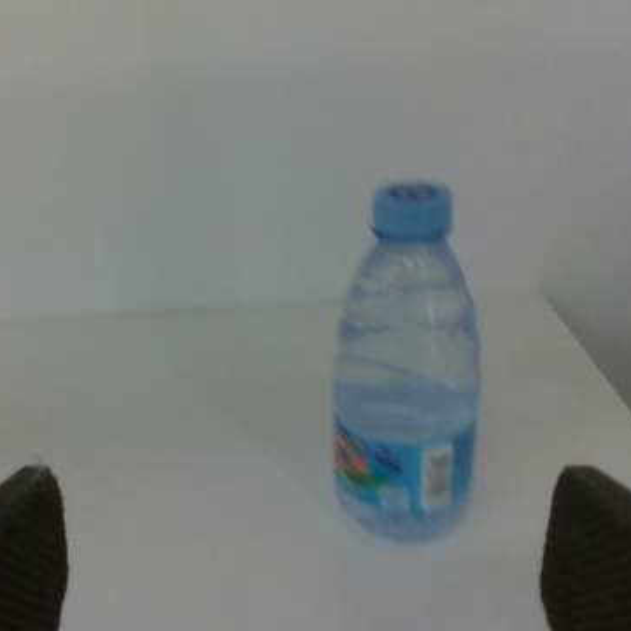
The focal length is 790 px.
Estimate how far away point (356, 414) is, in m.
0.342
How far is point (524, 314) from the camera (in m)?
0.574
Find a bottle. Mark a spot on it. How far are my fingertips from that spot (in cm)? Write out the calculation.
Where the fingertips would meet: at (300, 534), depth ≈ 11.9 cm
Bottle: at (409, 349), depth ≈ 32.3 cm
Forward = object depth - fingertip depth = 32.3 - 11.9 = 20.4 cm
Right of the fingertips ≈ 5.7 cm
Down from the fingertips ≈ -2.0 cm
Straight-line distance = sqrt(forward^2 + right^2 + down^2) = sqrt(20.4^2 + 5.7^2 + (-2.0)^2) = 21.3 cm
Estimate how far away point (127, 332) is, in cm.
58.1
